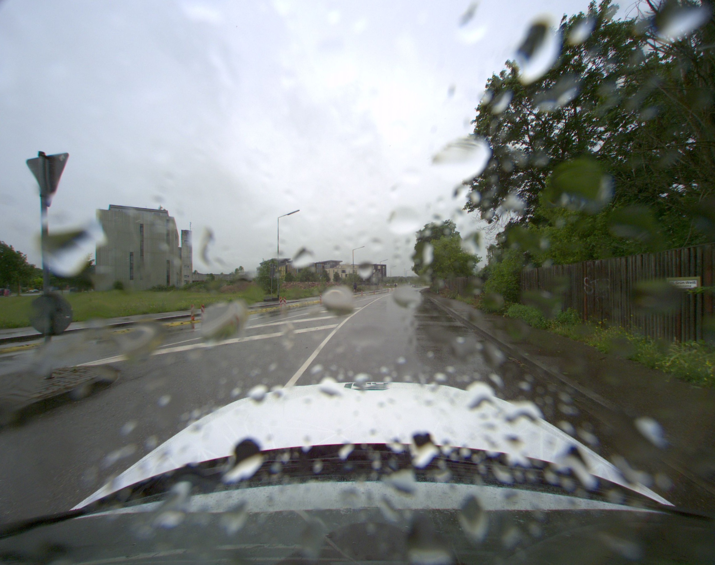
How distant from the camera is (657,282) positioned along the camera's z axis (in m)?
5.35

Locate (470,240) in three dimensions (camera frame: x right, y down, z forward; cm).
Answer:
(1578, -578, 3900)

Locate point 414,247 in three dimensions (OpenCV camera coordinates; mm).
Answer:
(11701, -7471, 60407)

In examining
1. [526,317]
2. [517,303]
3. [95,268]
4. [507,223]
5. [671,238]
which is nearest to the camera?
[671,238]

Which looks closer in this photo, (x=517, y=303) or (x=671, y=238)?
(x=671, y=238)

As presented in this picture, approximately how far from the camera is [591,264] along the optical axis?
287 inches

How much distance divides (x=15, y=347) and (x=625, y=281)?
599 inches

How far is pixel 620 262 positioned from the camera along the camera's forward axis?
6281mm

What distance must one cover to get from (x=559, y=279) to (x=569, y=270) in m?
0.61

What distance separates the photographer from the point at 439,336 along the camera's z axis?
783 centimetres

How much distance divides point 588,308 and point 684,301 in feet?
8.81

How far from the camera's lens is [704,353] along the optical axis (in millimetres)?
3970

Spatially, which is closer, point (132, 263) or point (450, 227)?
point (450, 227)

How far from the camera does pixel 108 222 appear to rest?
7619 centimetres

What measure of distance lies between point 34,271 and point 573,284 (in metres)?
90.0

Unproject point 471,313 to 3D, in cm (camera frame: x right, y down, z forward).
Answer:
(521, 153, 1283)

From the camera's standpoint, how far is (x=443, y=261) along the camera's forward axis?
38303 mm

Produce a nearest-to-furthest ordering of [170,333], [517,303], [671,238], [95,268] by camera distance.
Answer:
[671,238] < [517,303] < [170,333] < [95,268]

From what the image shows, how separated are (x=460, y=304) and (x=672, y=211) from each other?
1211 centimetres

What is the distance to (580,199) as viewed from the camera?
9.75 meters

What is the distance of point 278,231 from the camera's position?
2708cm

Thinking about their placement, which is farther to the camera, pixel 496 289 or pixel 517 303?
pixel 496 289

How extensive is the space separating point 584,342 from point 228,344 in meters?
8.58
